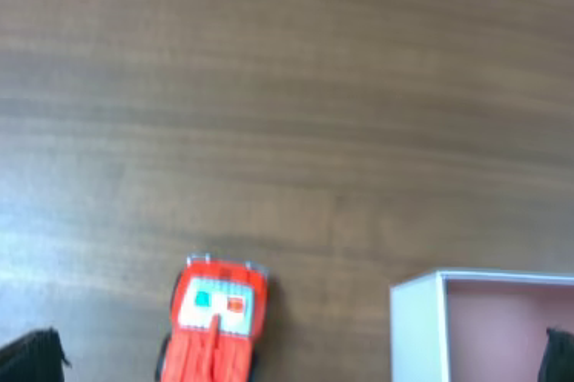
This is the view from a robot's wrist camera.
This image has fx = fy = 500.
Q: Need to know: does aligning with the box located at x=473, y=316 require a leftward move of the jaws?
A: no
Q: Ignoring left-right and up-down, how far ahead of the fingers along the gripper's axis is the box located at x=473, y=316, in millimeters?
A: around 220 mm
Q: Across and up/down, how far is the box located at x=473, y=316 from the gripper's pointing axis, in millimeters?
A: 127 mm right, 185 mm down
